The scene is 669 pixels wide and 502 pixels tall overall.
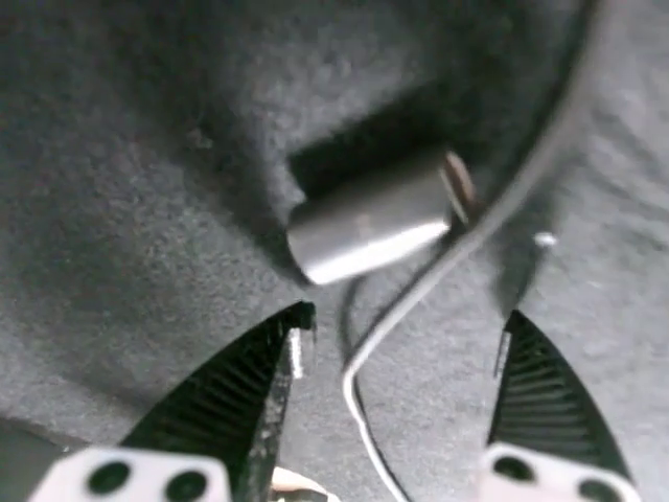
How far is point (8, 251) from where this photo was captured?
13.1 centimetres

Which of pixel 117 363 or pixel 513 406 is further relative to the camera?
pixel 117 363

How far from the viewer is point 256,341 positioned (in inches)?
4.31

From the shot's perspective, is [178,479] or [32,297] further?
[32,297]

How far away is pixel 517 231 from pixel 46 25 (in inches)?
3.75

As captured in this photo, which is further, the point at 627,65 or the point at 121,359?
the point at 121,359

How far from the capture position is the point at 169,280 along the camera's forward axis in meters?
0.13

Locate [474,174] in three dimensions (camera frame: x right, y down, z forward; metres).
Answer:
(0.025, -0.015, 0.092)

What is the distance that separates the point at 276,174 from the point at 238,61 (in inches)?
0.95

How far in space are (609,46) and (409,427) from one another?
149 mm

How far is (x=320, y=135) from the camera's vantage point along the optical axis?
0.09m

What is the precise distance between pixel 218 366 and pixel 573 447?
69 mm

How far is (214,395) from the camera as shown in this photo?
9.3 cm

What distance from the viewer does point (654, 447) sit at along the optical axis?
16.3 centimetres

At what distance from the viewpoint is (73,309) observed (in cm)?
14.9

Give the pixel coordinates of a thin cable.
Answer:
[460,256]

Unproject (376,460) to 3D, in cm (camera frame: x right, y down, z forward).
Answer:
(1.3, 9.2, 20.7)

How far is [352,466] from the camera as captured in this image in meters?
0.22
